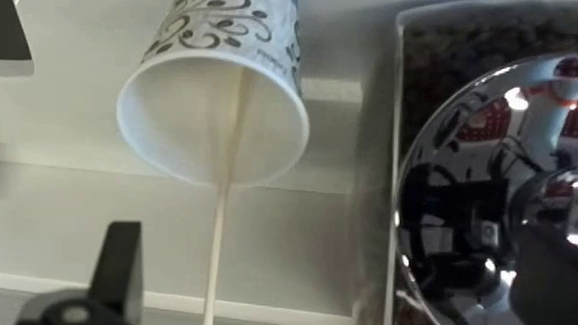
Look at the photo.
(1) Compute the depth of pixel <224, 310> in camera coordinates.
Solution: approximately 45.9 cm
(2) Work out how far pixel <225, 181> is from the camera's viewpoint.
Solution: approximately 34.1 cm
(3) Tell which is farther away: pixel <36, 267> or pixel <405, 179>.
Solution: pixel <36, 267>
(4) Camera distance of pixel <106, 204>?
Solution: approximately 50.3 cm
